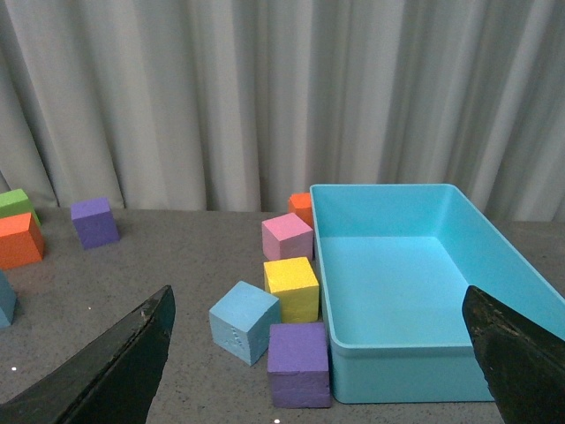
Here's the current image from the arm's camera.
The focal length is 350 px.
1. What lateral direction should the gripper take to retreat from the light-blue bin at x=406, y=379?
left
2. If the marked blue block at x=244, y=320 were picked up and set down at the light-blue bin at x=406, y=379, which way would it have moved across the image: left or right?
right
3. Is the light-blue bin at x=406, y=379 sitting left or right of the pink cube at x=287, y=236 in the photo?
right
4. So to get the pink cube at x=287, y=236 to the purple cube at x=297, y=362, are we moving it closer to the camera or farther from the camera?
closer
